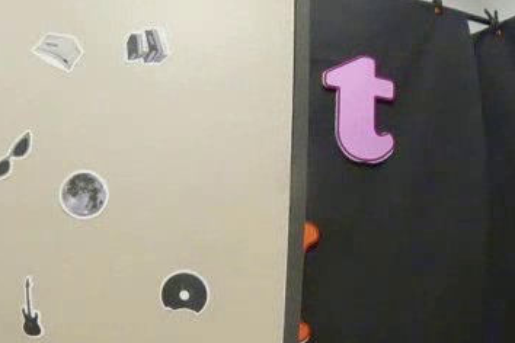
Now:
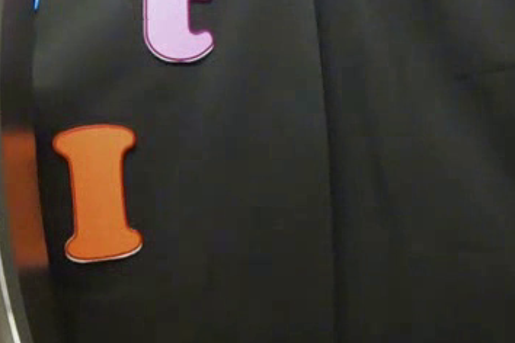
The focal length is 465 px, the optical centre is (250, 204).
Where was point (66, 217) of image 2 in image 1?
hidden
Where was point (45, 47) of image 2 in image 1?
hidden
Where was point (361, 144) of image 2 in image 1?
out of view
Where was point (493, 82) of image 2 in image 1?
out of view
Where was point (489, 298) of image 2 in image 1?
out of view
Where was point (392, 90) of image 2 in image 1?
out of view
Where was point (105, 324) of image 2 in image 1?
out of view
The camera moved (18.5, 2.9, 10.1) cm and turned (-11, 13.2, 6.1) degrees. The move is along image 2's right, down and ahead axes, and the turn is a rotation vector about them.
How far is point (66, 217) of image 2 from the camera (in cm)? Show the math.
In image 1: hidden, so can't triangulate
Depth ≈ 103.5 cm
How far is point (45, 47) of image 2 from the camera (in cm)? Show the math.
In image 1: hidden, so can't triangulate
Depth ≈ 98.2 cm
